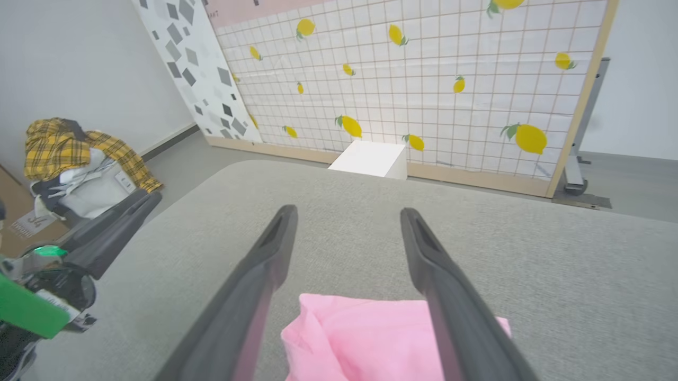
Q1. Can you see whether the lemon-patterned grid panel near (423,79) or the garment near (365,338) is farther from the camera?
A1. the lemon-patterned grid panel

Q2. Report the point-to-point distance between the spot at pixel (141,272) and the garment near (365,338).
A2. 15.1 inches

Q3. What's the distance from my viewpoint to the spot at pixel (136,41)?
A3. 57.1 inches

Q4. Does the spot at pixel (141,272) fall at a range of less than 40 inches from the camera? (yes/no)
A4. yes

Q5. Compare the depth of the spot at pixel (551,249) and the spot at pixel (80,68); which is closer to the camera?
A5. the spot at pixel (551,249)

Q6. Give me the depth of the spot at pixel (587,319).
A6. 8.9 inches

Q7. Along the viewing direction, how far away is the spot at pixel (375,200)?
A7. 16.4 inches

